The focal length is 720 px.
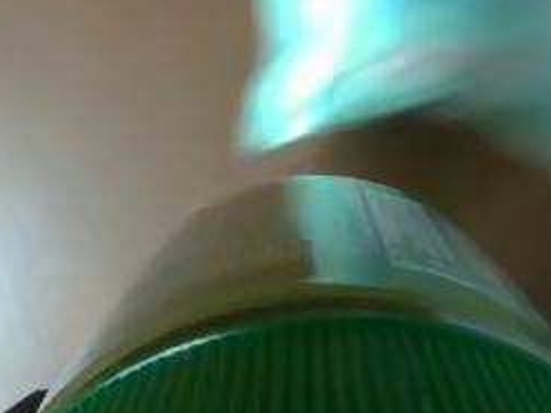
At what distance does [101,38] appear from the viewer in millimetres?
220

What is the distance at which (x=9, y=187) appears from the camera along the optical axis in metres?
0.220

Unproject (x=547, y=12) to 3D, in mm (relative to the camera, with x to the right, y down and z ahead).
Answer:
(94, -67, 240)

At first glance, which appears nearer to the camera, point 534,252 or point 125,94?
point 125,94

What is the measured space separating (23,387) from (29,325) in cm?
1.9

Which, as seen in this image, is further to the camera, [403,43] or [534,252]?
[534,252]

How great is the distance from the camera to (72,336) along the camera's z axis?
8.93 inches

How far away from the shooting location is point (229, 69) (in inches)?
8.91

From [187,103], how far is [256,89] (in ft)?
0.072

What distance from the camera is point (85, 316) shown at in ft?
0.745

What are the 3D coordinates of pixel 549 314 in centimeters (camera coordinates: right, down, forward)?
(9.8, 3.8, 25.0)

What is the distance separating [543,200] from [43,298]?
167 millimetres

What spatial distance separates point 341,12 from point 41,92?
92 millimetres

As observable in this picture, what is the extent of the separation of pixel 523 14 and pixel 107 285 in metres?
0.163

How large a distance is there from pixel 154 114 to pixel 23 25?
45 mm

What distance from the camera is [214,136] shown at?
22.8 cm

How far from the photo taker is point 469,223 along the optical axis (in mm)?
242

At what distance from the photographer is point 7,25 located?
0.216 metres

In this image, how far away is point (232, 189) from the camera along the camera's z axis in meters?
0.230

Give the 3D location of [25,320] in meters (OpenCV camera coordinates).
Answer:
(-0.074, 0.034, 0.225)
